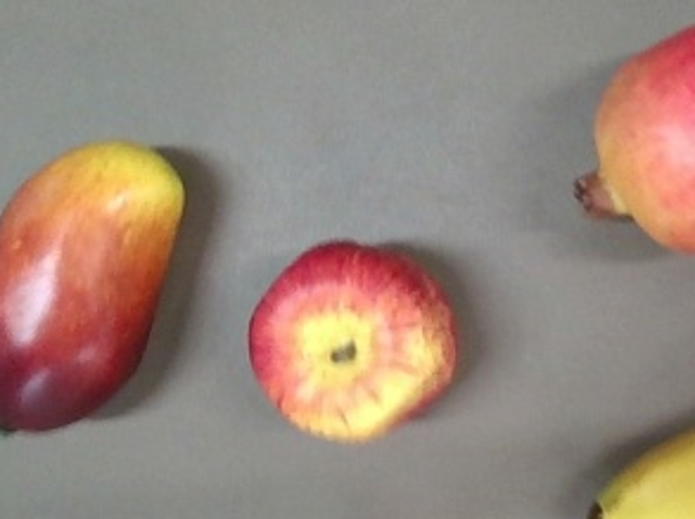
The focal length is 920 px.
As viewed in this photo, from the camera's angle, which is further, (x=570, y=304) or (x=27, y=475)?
(x=27, y=475)

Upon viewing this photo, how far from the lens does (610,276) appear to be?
34.9 centimetres

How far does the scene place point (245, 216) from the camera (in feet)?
1.269

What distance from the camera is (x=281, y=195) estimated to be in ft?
1.256

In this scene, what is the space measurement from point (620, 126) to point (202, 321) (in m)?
0.190

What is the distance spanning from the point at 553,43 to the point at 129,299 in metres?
0.186

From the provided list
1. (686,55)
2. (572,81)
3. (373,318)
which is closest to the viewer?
(686,55)

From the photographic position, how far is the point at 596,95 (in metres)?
0.349

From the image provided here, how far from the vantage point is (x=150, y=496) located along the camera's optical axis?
0.402 m

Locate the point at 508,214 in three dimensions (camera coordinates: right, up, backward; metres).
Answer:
(0.063, 0.018, -0.359)

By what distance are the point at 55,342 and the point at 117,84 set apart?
11.1cm

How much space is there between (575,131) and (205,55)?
5.88 inches

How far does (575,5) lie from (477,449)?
6.91 inches

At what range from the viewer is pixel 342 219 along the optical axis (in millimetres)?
376

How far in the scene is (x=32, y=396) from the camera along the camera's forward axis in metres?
0.359

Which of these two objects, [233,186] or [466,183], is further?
[233,186]

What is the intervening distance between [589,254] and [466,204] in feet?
0.171

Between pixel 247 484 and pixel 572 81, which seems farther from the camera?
pixel 247 484

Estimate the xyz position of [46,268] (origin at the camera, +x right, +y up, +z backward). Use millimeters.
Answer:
(-105, -5, -349)

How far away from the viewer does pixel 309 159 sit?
1.244 ft

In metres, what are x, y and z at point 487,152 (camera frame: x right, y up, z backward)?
(0.055, 0.041, -0.360)

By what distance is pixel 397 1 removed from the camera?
1.208ft

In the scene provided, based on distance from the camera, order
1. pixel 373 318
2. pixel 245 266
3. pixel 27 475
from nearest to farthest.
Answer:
pixel 373 318 < pixel 245 266 < pixel 27 475
